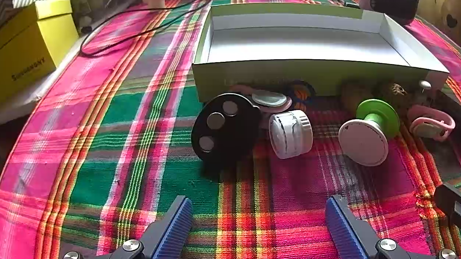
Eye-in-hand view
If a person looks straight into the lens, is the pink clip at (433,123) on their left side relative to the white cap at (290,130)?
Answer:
Yes.
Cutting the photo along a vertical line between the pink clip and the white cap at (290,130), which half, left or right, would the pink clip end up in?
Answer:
Right.
